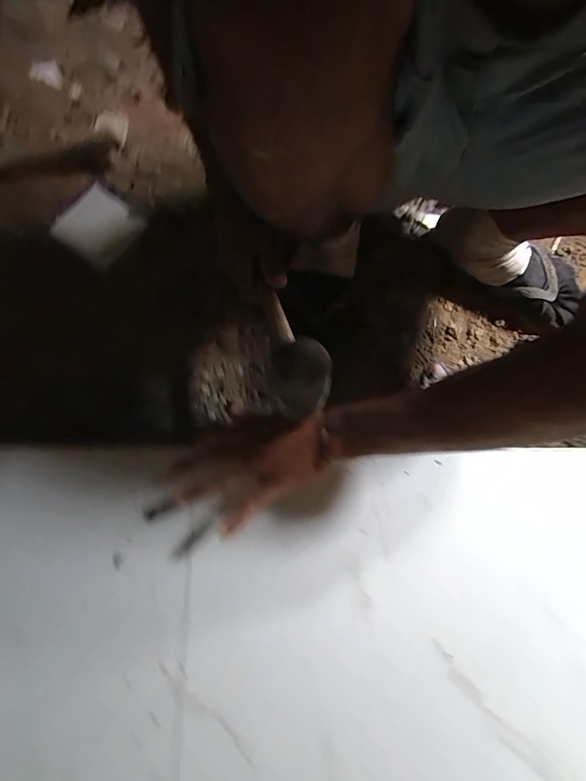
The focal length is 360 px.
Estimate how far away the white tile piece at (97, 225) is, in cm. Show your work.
Edges: (121, 199), (74, 252)
Physical size ≈ 11.6 cm
Size in pixels = √((121 − 74)² + (252 − 199)²) = 71 px
Distance from the camera = focal length × physical size ÷ size in pixels = 360 × 11.6 ÷ 71 = 58.8 cm
